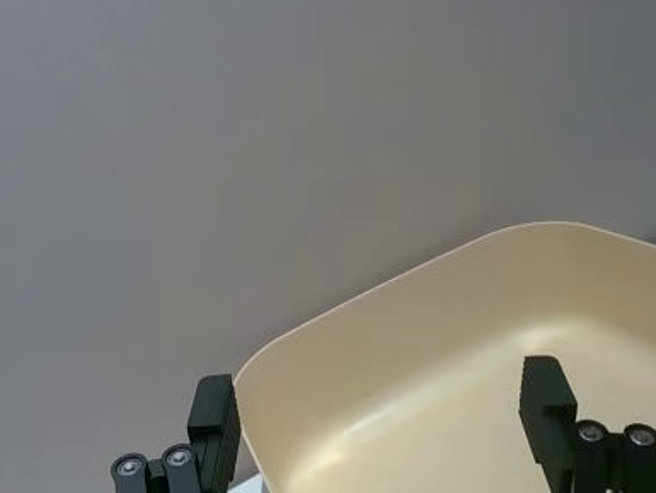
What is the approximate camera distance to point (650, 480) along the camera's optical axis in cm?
14.2

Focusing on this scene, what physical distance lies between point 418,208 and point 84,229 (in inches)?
7.83

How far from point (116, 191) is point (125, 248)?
0.095ft

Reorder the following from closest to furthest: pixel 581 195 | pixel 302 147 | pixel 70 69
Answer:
pixel 70 69
pixel 302 147
pixel 581 195

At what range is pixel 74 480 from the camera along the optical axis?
1.186ft

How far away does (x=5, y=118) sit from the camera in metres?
0.304

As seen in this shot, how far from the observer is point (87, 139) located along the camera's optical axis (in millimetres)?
322

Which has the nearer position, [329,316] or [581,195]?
[329,316]

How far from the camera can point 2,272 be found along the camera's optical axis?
1.045ft

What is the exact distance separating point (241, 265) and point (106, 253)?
0.073 meters

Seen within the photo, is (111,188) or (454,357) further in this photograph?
(454,357)

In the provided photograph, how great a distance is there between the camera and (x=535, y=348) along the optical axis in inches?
16.72

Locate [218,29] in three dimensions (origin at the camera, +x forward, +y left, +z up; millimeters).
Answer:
(339, 54, 108)

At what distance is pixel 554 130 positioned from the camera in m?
0.459

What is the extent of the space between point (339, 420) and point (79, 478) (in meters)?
0.148

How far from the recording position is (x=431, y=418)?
387 millimetres

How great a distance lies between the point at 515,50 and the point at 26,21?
0.284m

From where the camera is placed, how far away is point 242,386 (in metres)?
0.356

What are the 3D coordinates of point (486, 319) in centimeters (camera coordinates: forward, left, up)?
(43.7, -10.4, -4.8)

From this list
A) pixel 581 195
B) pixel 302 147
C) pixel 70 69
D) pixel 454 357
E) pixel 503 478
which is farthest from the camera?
pixel 581 195

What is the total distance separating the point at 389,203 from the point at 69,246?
7.27 inches

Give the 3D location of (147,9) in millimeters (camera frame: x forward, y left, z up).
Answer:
(321, 85, 112)
